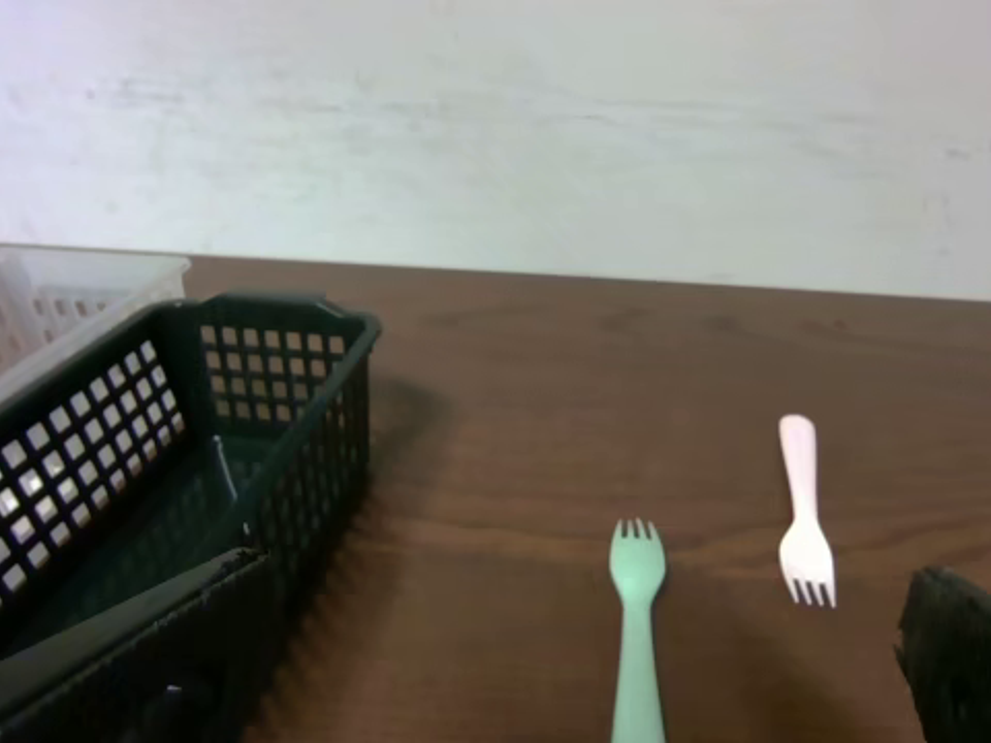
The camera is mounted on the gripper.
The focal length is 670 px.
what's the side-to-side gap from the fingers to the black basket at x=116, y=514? Left 22.7 centimetres
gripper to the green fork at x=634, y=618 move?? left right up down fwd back Right 2.1 centimetres; down 15.0 centimetres; forward 15.0 centimetres
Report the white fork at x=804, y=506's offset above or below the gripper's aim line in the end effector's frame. Down 14.4 centimetres
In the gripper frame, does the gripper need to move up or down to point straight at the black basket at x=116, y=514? Down
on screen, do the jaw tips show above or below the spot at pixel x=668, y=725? Above
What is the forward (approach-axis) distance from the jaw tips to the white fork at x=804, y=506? 22.3 centimetres
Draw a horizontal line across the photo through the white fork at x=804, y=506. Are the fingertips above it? No
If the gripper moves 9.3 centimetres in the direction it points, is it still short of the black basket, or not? Yes
